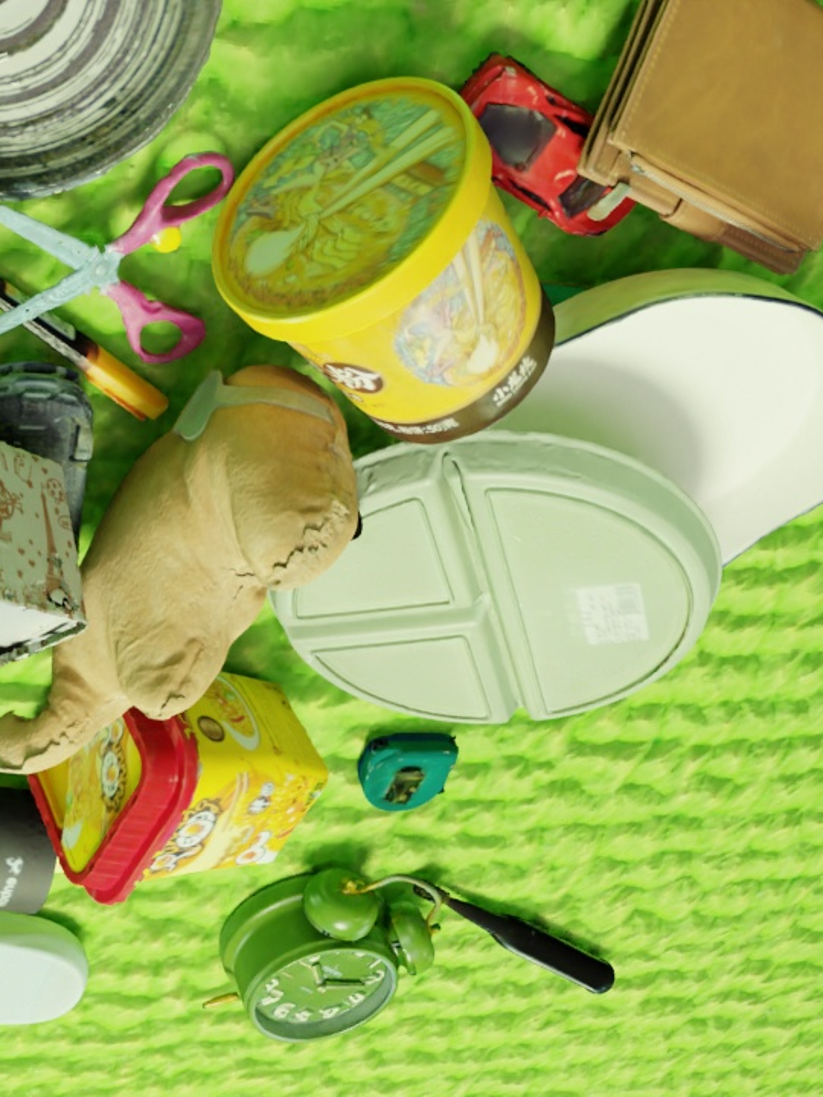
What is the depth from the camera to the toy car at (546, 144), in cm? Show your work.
Opposite edges: (460, 89), (630, 211)
Physical size across the line of sight ≈ 9.0 cm
Size in pixels = sqrt((630 - 460)^2 + (211 - 89)^2) = 209 px
Focal length ≈ 1400 px
Distance from the camera = focal length * physical size / size in pixels = 1400 * 9.0 / 209 = 60.3 cm
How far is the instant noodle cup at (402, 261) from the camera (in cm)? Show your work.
Opposite edges: (318, 103), (446, 441)
Physical size across the line of sight ≈ 15.1 cm
Size in pixels = sqrt((446 - 318)^2 + (441 - 103)^2) = 361 px
Distance from the camera = focal length * physical size / size in pixels = 1400 * 15.1 / 361 = 58.6 cm
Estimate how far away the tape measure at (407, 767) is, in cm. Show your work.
Opposite edges: (358, 760), (457, 760)
Physical size across the line of sight ≈ 5.9 cm
Size in pixels = 457 - 358 = 99 px
Distance from the camera = focal length * physical size / size in pixels = 1400 * 5.9 / 99 = 83.4 cm
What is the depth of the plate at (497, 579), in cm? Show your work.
Opposite edges: (271, 596), (703, 627)
Physical size across the line of sight ≈ 21.9 cm
Size in pixels = sqrt((703 - 271)^2 + (627 - 596)^2) = 433 px
Distance from the camera = focal length * physical size / size in pixels = 1400 * 21.9 / 433 = 70.8 cm
